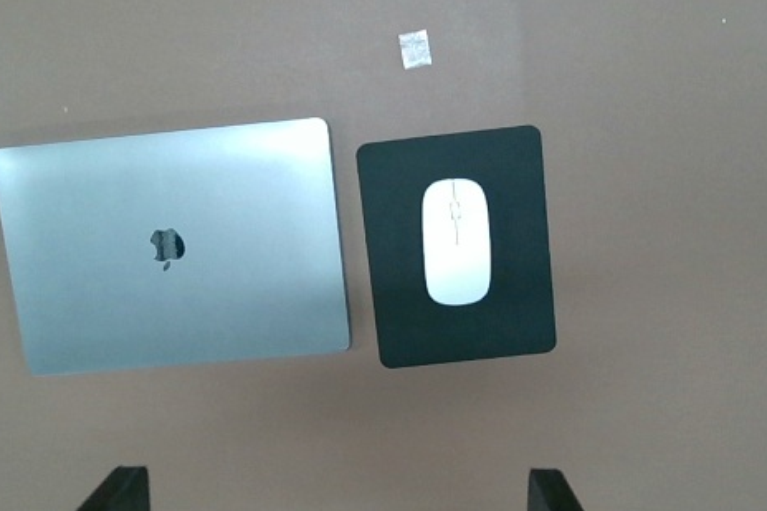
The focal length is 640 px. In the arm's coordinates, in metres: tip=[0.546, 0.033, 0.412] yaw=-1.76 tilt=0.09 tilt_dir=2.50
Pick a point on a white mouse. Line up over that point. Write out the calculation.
White mouse: at (458, 275)
Where the gripper would land: (386, 233)
Gap right in the image ≈ 0.063 m
Gap up in the image ≈ -0.039 m
Image right, in the arm's axes = (cos(yaw), sin(yaw)) = (cos(-1.76), sin(-1.76)) = (-0.188, -0.982)
Image up, in the arm's axes = (-sin(yaw), cos(yaw)) = (0.982, -0.188)
Move = gap right · image right + gap up · image up = 0.063 · (-0.188, -0.982) + (-0.039) · (0.982, -0.188) = (-0.050, -0.055) m
Target = tip + move = (0.546, 0.033) + (-0.050, -0.055) = (0.496, -0.022) m
Length of the move = √((-0.050)² + (-0.055)²) = 0.074 m
Already lined up (within 0.02 m)? 0.074 ≥ 0.02, so no
